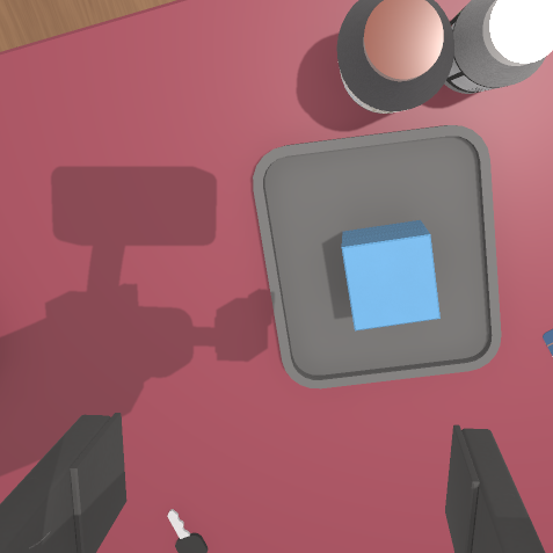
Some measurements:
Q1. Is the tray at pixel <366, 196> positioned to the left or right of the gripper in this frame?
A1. right

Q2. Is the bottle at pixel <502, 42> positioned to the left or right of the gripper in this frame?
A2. right

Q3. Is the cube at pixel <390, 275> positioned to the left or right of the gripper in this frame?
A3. right

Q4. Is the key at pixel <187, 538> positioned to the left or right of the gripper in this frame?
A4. left

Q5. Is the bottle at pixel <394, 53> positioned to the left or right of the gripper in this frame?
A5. right

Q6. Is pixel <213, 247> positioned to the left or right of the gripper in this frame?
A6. left

